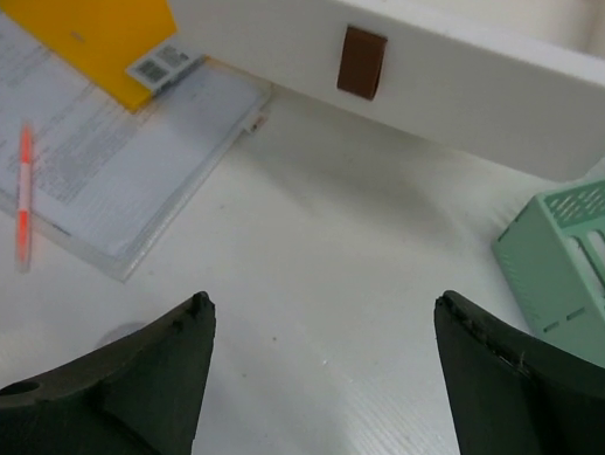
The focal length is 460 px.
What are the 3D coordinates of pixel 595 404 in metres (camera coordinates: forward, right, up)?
(0.058, 0.039, -0.023)

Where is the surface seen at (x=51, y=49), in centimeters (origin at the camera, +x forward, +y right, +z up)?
(47.9, -25.4, 18.1)

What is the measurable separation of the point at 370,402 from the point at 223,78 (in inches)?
13.01

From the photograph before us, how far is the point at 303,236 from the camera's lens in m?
0.391

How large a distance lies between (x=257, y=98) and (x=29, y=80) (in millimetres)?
227

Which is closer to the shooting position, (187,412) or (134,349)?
(134,349)

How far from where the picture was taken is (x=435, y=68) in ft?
0.694

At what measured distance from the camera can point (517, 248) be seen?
342 mm

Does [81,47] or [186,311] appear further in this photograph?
[81,47]

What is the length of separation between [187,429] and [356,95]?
177 millimetres

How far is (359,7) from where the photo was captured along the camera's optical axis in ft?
0.662

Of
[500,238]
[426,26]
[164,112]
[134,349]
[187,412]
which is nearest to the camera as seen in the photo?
[134,349]

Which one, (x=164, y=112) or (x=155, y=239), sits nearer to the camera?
(x=155, y=239)

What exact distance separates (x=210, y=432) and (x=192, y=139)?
25.2cm

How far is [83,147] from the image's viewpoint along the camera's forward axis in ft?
1.413

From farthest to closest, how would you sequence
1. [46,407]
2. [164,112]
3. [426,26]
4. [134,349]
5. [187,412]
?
1. [164,112]
2. [426,26]
3. [187,412]
4. [134,349]
5. [46,407]

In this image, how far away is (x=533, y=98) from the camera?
0.666ft

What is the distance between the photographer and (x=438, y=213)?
15.67 inches

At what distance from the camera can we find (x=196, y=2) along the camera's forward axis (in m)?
0.250

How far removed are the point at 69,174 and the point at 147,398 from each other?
37.7cm

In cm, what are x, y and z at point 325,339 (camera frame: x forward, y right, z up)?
(35.2, 1.8, -8.6)

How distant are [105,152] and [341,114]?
8.74 inches

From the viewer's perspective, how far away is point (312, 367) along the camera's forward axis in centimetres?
34.3
